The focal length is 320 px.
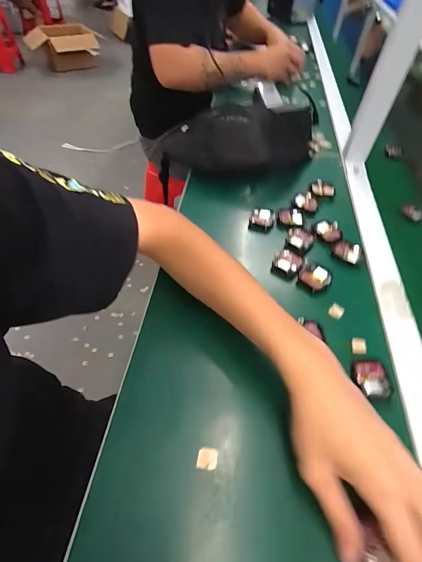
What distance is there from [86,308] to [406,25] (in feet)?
2.075

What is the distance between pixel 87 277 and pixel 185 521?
241 millimetres

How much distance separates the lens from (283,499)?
0.290 meters

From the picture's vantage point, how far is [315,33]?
1446 millimetres

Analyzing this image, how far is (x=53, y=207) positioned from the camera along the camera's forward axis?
27.7 centimetres

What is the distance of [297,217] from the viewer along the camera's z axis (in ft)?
1.718

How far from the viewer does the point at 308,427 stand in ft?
0.874

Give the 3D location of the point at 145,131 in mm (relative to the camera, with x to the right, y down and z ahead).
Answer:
(-235, -537, 1154)

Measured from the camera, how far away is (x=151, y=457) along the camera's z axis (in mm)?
328

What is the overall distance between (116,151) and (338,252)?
6.641ft

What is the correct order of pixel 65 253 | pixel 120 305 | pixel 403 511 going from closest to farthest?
pixel 403 511 < pixel 65 253 < pixel 120 305

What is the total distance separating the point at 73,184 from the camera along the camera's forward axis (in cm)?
30.7

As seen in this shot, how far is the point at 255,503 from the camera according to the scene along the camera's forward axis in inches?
11.50

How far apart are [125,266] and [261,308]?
0.473ft

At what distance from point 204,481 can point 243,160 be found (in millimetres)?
477

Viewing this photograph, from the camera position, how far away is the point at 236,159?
1.845 feet

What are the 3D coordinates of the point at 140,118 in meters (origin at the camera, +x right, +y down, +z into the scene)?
(-0.248, -0.567, 1.126)

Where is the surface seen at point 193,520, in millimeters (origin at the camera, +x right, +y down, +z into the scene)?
(-16, 214, 287)

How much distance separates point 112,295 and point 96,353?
0.884 meters

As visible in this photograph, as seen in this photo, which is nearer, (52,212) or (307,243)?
(52,212)

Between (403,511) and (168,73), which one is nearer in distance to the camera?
(403,511)

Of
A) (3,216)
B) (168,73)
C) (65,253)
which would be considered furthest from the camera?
(168,73)

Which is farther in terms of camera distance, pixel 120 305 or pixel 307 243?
pixel 120 305
